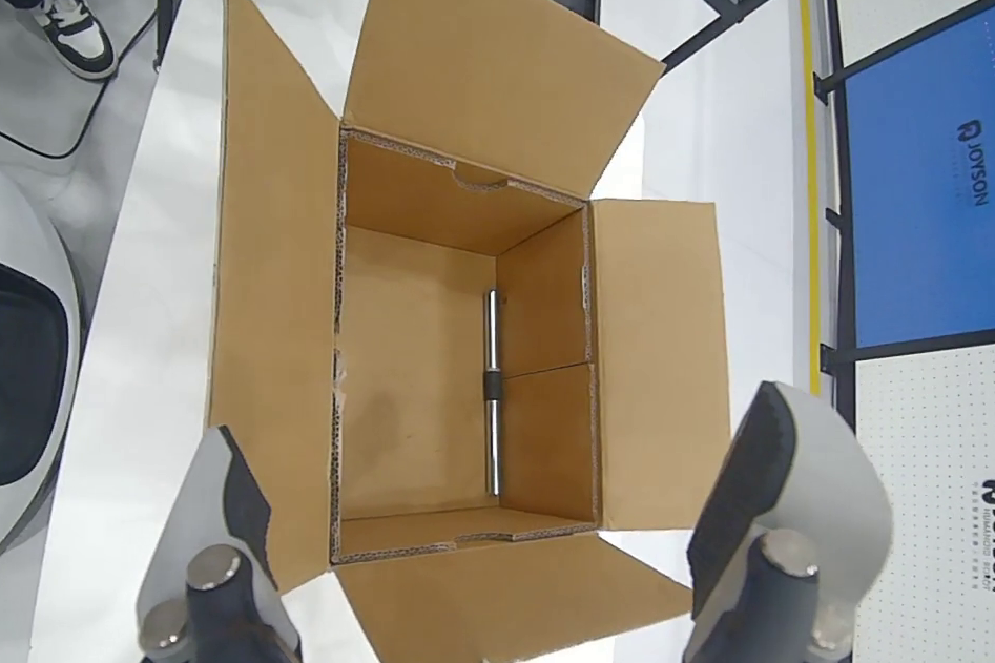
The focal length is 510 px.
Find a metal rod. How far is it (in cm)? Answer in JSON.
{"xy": [489, 301], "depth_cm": 58.2}
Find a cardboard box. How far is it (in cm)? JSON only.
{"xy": [368, 231], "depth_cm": 51.6}
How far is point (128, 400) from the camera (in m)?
0.405
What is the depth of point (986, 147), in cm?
184.9
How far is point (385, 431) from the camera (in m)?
0.508
